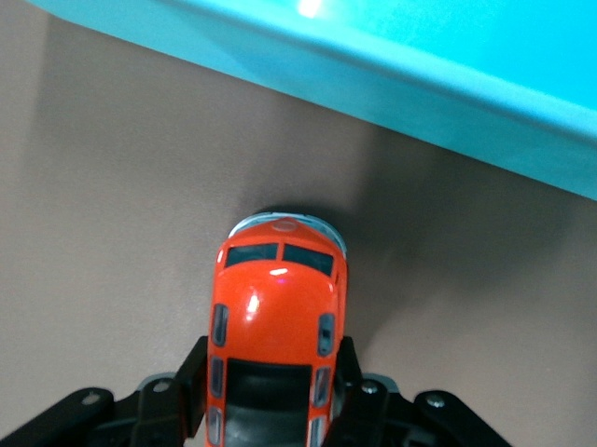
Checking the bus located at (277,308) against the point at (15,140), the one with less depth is the bus located at (277,308).
